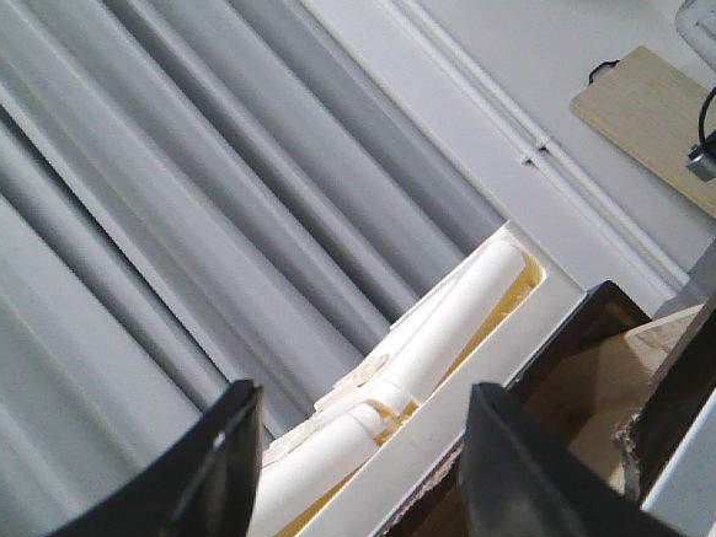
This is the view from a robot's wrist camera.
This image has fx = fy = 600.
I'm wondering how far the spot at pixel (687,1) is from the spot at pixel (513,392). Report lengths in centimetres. 135.4 cm
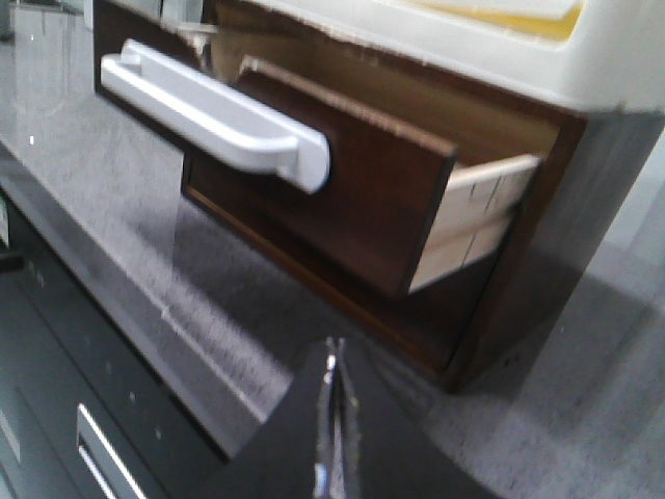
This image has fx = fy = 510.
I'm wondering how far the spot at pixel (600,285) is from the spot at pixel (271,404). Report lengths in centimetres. 45.0 cm
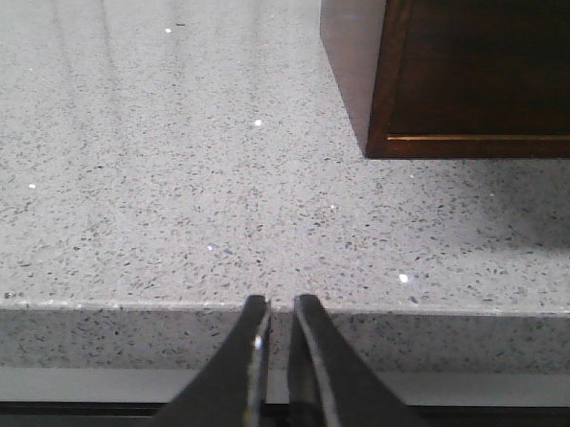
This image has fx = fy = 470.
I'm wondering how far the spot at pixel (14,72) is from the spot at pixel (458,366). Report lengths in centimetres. 39.2 cm
